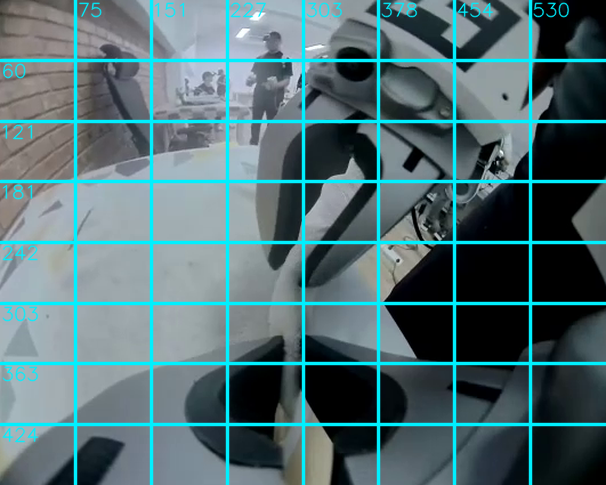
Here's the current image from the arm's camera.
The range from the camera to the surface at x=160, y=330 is 9 centimeters.
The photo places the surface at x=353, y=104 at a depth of 10 centimeters.
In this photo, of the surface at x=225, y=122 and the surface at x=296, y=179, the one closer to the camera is the surface at x=296, y=179.
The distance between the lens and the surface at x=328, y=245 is 11 centimeters.
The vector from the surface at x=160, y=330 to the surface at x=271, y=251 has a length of 10 centimeters.
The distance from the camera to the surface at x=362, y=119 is 10 centimeters.
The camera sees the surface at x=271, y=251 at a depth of 12 centimeters.
